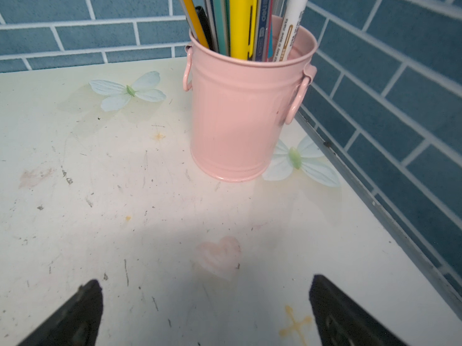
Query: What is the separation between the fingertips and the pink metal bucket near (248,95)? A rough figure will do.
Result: 0.12 m
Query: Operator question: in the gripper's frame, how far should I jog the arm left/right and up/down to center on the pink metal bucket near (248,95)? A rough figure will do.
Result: right 0.03 m, up 0.06 m
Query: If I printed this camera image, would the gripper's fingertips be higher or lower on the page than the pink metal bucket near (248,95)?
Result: lower
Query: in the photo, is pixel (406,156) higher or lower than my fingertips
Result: higher
